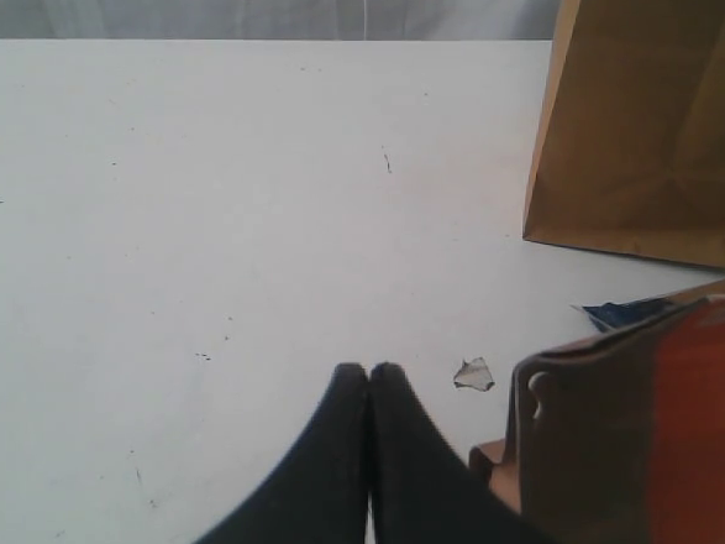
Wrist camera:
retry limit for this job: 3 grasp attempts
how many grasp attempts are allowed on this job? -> 3 attempts
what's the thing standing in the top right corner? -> a brown paper bag or cardboard box
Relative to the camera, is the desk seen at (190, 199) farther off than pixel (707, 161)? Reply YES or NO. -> YES
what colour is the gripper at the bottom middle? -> black
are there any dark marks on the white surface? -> yes, a few small ones
